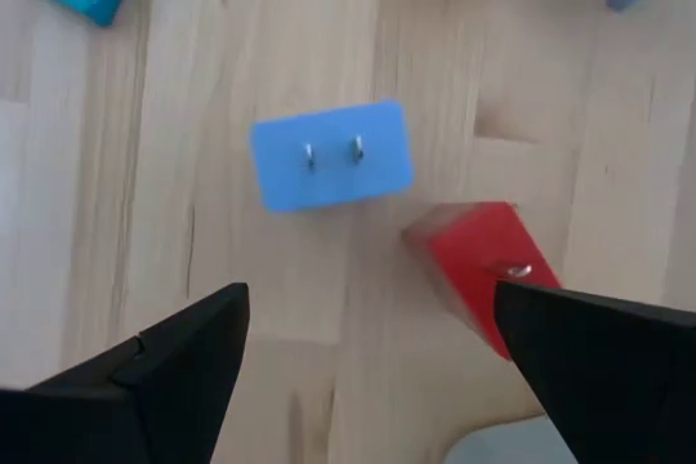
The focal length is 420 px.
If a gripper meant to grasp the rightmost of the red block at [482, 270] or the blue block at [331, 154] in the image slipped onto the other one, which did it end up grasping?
the blue block
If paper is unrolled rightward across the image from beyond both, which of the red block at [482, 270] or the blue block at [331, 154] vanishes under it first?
the blue block
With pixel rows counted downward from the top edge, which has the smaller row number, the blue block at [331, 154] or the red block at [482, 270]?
the blue block
